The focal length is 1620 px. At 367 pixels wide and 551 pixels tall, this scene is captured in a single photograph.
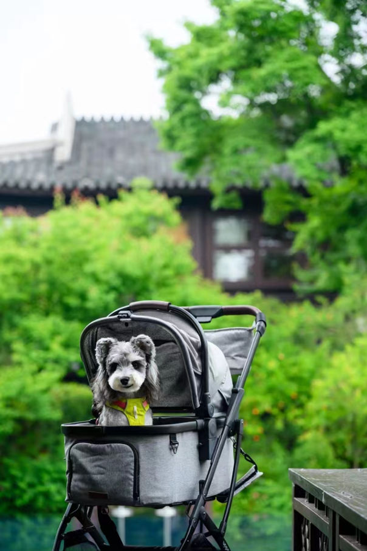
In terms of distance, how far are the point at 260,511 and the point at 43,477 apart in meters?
2.81

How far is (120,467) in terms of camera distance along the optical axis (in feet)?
20.8

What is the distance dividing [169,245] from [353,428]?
4396 millimetres

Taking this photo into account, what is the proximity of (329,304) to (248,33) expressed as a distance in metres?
6.51

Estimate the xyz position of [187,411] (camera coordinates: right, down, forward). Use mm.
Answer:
(19, 644, 7650)

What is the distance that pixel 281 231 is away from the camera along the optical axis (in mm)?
27132

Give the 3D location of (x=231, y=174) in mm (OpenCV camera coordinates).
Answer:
(626, -1316, 20946)

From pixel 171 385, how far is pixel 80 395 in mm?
13542

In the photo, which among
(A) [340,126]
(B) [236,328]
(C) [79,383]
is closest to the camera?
(B) [236,328]

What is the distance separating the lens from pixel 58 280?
20.2m

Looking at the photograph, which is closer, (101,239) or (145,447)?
(145,447)

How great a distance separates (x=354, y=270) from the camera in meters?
20.8

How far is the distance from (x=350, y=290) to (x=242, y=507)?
3081 millimetres

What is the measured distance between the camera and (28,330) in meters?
19.9

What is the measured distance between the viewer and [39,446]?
2059 cm

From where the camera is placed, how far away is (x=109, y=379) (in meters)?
6.63

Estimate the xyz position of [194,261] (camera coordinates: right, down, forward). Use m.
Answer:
(0.15, -0.20, 23.32)

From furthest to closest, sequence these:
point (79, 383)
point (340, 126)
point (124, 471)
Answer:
1. point (79, 383)
2. point (340, 126)
3. point (124, 471)

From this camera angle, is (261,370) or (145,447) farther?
(261,370)

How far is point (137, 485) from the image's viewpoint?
6318mm

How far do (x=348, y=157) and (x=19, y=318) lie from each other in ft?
14.9

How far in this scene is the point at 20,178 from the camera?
26351 mm

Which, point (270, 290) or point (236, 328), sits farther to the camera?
point (270, 290)
